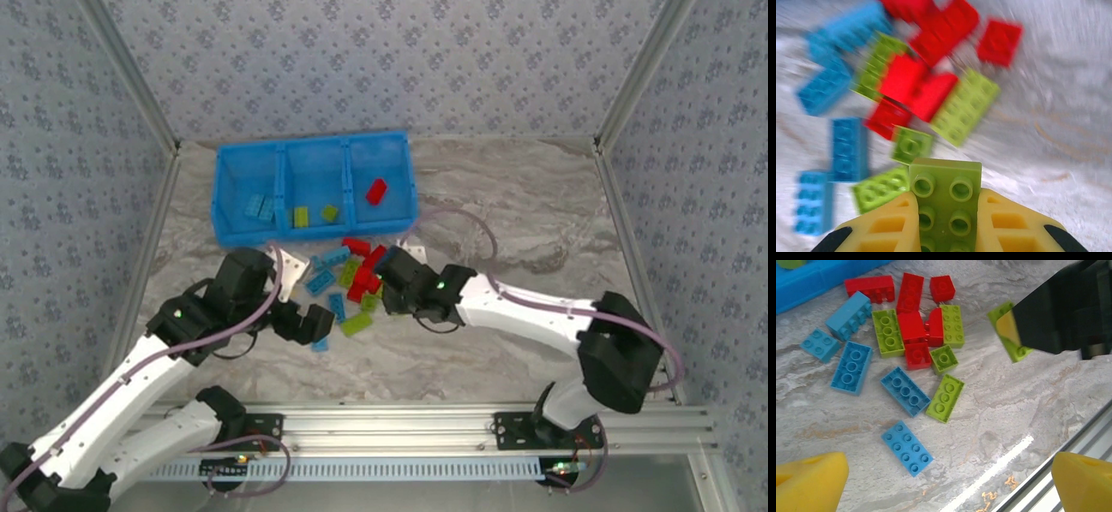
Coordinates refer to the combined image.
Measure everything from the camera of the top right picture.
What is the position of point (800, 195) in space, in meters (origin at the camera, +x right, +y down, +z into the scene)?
(-0.149, 0.071, 0.211)

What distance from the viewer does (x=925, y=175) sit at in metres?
0.09

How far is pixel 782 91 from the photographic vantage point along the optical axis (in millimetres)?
256

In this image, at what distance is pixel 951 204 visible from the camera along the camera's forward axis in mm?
88

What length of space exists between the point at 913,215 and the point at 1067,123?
160 mm

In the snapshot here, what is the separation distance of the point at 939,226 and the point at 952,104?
0.360ft

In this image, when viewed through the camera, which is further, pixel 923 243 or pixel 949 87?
pixel 949 87

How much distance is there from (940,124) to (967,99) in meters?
0.03

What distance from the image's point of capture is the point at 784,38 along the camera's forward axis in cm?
26.2

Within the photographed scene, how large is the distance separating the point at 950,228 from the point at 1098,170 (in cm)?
14.8

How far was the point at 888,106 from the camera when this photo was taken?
19.3 cm

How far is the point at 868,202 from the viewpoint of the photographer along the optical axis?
20.2cm

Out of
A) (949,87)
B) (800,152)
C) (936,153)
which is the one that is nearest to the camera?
(949,87)

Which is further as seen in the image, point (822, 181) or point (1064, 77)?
point (822, 181)

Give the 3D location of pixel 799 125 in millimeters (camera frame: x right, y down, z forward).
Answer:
(-176, -1, 245)

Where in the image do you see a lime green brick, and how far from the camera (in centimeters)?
(946, 202), 8.8 centimeters

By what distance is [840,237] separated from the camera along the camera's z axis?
5.8cm

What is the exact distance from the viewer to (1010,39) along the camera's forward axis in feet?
0.56
